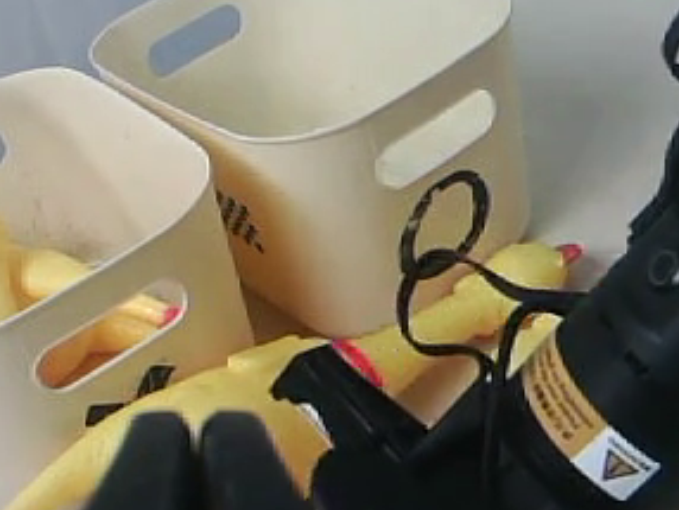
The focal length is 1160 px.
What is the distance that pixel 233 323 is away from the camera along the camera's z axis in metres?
0.58

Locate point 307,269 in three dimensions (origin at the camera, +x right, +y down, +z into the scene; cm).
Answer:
(-1.7, 0.8, 62.7)

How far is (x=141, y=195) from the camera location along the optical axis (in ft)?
2.25

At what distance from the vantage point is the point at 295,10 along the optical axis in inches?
31.34

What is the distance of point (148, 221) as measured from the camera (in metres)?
0.69

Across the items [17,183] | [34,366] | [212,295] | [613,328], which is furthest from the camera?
[17,183]

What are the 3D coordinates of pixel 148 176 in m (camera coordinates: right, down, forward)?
(-0.108, -0.044, 0.656)

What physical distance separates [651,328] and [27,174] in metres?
0.50

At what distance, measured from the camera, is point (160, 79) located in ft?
2.51

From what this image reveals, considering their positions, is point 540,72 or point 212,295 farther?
point 540,72

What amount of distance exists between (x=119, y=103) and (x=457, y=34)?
0.20 m

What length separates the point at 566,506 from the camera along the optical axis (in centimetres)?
34.3

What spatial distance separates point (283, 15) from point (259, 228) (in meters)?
0.23

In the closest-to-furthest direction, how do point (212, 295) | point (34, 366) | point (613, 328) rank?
1. point (613, 328)
2. point (34, 366)
3. point (212, 295)

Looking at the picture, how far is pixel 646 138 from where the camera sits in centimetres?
75.6

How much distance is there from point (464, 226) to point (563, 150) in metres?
0.15

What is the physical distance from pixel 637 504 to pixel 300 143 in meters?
0.27

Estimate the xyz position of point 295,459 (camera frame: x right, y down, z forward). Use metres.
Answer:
(-0.020, 0.089, 0.517)

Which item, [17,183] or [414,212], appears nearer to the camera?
[414,212]

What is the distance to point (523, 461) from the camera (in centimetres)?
34.9

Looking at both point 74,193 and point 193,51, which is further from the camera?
point 193,51

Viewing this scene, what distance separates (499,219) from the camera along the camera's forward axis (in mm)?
663

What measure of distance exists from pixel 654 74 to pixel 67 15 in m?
0.44
